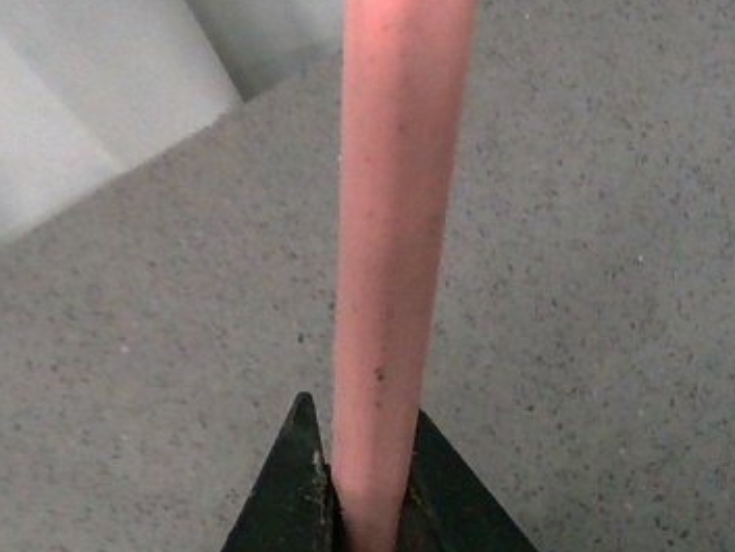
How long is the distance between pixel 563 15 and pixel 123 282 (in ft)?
0.793

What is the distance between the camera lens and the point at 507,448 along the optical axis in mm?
317

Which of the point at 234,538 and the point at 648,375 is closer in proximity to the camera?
the point at 234,538

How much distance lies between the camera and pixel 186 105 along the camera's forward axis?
403 millimetres

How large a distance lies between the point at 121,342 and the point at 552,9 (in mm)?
255

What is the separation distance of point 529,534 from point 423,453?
233mm

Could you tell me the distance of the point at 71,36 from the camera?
1.108 feet

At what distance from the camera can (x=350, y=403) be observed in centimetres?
7.6

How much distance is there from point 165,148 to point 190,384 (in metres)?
0.129

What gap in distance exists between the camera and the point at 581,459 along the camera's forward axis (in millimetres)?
310

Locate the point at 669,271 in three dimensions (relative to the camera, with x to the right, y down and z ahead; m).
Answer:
(0.113, -0.002, 0.331)

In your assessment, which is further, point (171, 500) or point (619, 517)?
point (171, 500)

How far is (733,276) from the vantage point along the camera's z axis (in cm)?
32.5

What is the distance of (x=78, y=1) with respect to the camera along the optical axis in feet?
1.076

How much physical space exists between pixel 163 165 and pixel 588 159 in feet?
0.665

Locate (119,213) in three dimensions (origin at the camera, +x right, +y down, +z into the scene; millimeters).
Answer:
(-125, -31, 405)

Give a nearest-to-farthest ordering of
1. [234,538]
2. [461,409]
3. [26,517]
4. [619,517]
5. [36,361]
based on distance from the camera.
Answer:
[234,538], [619,517], [461,409], [26,517], [36,361]

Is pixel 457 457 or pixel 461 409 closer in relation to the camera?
pixel 457 457

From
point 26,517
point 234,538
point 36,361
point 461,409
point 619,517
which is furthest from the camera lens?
point 36,361

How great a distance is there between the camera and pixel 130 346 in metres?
0.372

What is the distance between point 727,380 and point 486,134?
0.140 metres

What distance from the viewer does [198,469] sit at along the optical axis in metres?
0.340

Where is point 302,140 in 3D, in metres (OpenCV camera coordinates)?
(-0.032, -0.065, 0.398)
